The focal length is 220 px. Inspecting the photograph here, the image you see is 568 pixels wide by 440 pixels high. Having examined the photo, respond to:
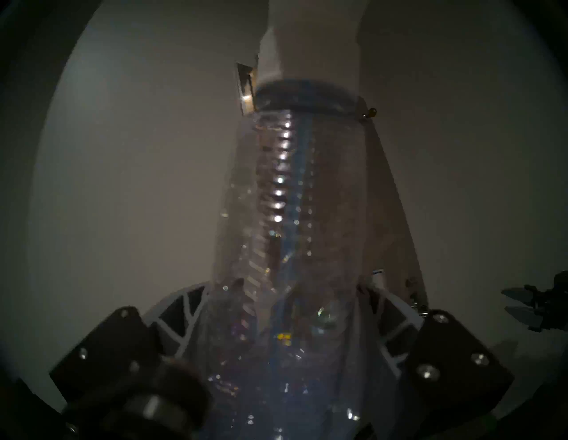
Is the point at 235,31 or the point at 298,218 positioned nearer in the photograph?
the point at 298,218

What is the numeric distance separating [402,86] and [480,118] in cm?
24.9

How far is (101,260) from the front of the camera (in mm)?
199

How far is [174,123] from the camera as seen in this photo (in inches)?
11.21

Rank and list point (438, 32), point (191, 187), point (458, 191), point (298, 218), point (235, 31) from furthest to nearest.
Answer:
point (438, 32) → point (458, 191) → point (235, 31) → point (191, 187) → point (298, 218)

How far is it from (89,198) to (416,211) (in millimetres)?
637

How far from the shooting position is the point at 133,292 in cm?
20.8

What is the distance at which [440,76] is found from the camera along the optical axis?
0.55m

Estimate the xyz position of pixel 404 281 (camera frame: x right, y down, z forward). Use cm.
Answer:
(22.4, 11.2, 38.0)

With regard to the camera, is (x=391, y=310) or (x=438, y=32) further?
(x=438, y=32)

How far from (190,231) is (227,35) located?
0.43 meters

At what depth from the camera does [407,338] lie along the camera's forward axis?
0.229 ft

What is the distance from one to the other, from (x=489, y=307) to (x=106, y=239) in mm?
803

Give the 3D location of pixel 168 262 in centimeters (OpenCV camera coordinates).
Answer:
(-13.0, 4.8, 23.6)

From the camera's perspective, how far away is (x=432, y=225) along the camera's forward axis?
534 mm

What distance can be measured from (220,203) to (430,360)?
277mm

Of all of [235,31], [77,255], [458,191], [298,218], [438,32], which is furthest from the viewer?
[438,32]

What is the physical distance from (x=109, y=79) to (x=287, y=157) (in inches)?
13.59

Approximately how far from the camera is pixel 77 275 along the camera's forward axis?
0.18 m

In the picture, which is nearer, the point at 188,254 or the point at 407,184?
the point at 188,254

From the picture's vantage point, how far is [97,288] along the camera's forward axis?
19.0 centimetres

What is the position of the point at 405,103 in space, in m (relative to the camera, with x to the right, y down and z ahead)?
(0.359, -0.348, 0.580)

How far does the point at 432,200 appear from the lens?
0.54m
